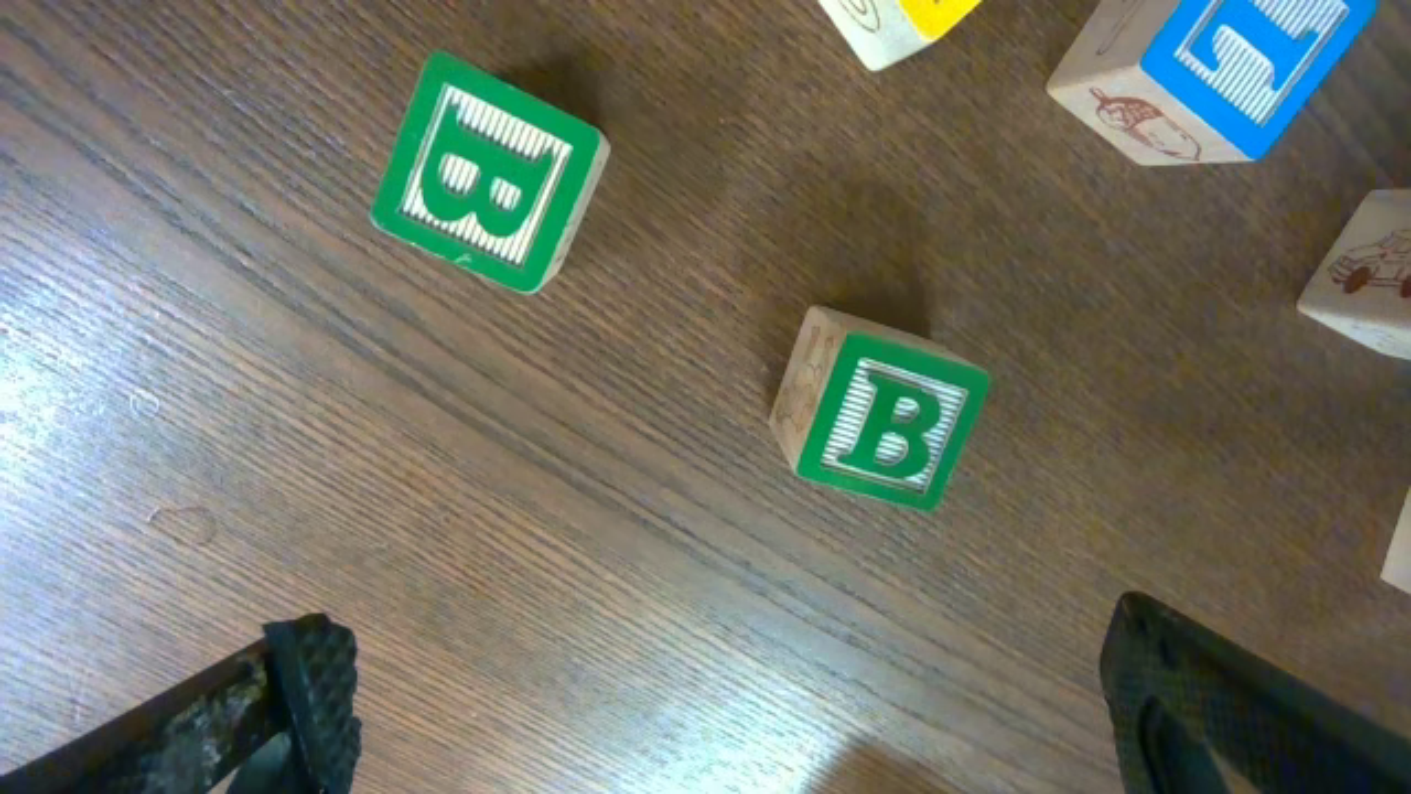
Is the block located at 492,175 more or less of a hazard to an arm working on the left side of the view than to one on the right? More.
Suppose the block located at 492,175 is to be moved into the wooden cube located at 905,34's column of the photo. Is the needed shift toward the right? Yes.
